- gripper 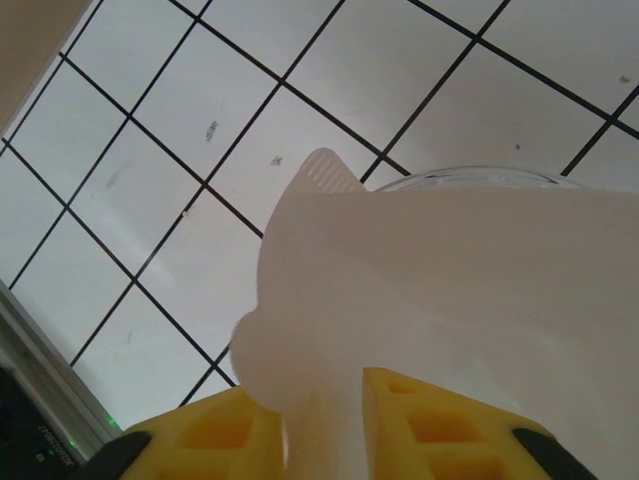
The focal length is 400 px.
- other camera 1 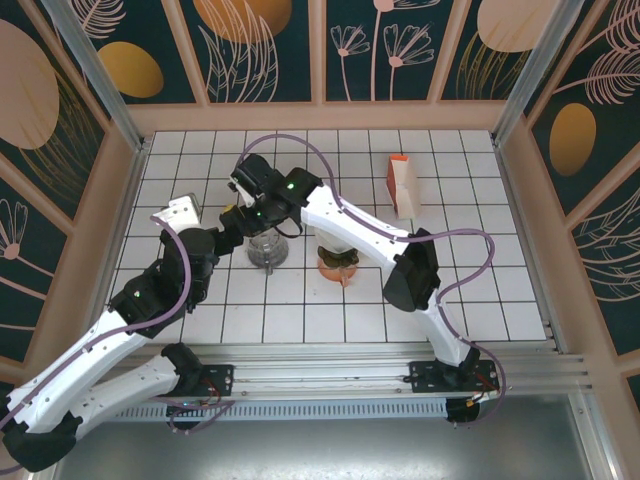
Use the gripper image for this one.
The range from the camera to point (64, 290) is 34.6 cm.
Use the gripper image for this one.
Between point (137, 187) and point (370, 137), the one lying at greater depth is point (137, 187).
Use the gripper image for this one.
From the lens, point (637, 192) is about 23.4 cm away.
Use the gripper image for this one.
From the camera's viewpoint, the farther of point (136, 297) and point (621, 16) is point (136, 297).
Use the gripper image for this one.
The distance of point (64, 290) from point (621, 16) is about 46.3 cm.
